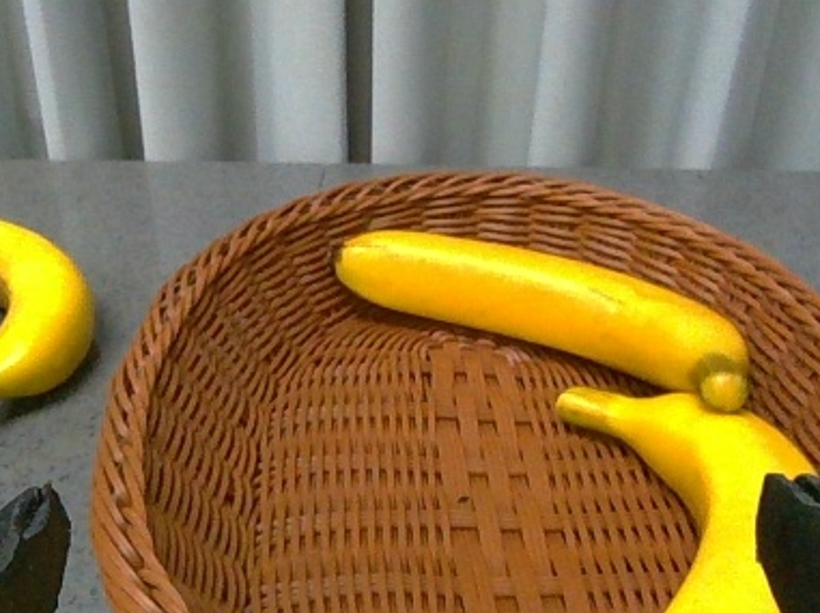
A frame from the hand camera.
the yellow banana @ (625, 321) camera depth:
0.340 metres
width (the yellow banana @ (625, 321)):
0.037 metres
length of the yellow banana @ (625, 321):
0.175 metres
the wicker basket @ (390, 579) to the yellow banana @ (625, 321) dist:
0.144 metres
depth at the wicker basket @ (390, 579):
0.274 metres
